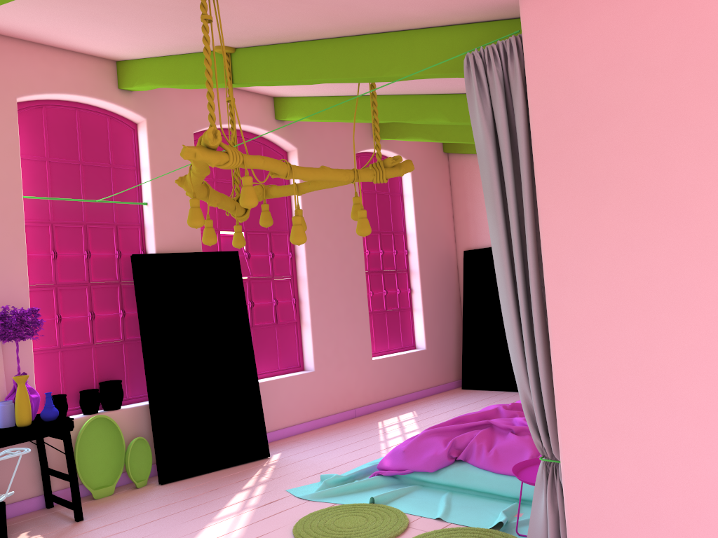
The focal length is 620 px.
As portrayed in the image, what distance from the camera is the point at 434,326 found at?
31.8 feet

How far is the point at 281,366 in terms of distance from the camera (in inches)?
303

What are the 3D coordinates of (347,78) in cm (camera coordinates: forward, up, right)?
(406, 129, -8)

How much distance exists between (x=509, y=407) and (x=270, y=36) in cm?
377

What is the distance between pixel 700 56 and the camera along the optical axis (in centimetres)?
235

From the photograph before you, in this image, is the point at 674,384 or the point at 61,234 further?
the point at 61,234

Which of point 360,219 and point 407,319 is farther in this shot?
point 407,319

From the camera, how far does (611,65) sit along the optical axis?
101 inches

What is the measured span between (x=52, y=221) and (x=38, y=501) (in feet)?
8.19

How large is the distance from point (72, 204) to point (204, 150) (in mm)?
3420

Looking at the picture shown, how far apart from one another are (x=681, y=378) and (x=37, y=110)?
5782 mm

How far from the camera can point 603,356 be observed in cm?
264

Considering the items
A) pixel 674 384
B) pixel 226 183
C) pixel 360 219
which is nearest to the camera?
pixel 674 384

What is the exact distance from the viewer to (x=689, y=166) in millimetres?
2389

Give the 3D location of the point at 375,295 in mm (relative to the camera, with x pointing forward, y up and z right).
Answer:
(9063, -279, 240)

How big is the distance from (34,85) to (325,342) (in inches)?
169

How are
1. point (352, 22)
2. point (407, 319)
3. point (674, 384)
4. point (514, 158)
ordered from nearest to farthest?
point (674, 384), point (514, 158), point (352, 22), point (407, 319)

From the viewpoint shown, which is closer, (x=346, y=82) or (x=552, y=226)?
(x=552, y=226)

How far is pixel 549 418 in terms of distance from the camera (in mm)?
2866

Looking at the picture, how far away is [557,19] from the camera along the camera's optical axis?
8.95ft

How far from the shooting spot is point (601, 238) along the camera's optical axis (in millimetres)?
2626

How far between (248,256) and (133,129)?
1.90 m

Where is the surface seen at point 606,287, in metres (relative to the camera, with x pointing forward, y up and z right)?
(2.62, -0.05, 1.04)
